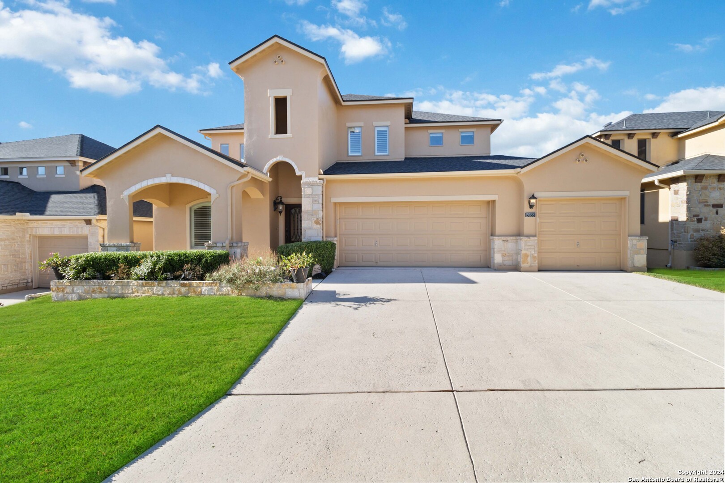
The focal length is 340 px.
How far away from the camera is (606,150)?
1140cm

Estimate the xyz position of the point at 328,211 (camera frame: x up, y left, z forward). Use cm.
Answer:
(113, 130, 1280)

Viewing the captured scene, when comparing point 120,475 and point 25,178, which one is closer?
point 120,475

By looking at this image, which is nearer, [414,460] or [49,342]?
[414,460]

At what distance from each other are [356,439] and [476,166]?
11854 mm

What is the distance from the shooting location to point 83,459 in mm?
2678

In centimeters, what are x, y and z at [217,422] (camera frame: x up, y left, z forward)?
(-174, 139, 322)

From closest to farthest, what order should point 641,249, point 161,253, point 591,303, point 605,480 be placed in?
point 605,480 → point 591,303 → point 161,253 → point 641,249

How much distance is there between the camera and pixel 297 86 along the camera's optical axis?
12.3 metres

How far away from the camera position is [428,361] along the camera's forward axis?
14.8ft

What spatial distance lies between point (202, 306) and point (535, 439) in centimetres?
654

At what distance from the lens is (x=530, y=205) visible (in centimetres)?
1177

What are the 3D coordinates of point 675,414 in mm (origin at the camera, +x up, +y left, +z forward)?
(-1686, -3047, 3279)

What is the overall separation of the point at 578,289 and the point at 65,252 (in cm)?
1969

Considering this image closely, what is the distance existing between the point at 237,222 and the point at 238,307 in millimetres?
4763

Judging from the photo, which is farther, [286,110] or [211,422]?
[286,110]

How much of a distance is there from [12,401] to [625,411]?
248 inches

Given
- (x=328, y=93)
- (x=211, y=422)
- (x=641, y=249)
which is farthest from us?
(x=328, y=93)

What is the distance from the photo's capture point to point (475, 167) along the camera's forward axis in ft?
41.4

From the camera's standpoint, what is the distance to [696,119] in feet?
57.2

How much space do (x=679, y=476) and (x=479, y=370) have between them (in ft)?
6.27

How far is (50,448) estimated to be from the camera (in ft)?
9.20

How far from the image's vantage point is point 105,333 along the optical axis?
18.8ft
